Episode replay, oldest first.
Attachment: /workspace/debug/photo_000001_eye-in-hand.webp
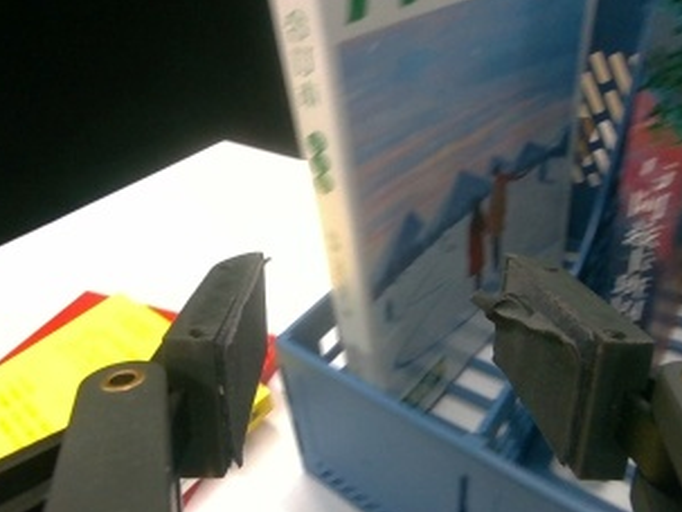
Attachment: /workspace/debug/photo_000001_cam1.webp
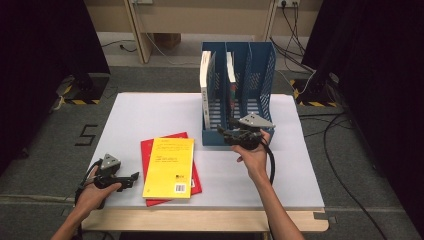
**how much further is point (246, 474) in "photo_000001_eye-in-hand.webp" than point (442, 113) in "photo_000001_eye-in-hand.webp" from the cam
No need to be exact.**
roughly 0.05 metres

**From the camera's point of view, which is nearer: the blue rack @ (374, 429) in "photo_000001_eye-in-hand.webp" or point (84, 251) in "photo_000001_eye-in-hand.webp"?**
the blue rack @ (374, 429) in "photo_000001_eye-in-hand.webp"

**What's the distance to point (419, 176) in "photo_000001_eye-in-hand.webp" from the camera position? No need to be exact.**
roughly 0.19 metres

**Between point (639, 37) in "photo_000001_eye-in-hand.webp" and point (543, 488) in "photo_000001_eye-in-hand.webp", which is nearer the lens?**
point (543, 488) in "photo_000001_eye-in-hand.webp"

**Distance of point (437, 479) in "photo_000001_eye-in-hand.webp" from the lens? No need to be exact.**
roughly 0.16 metres

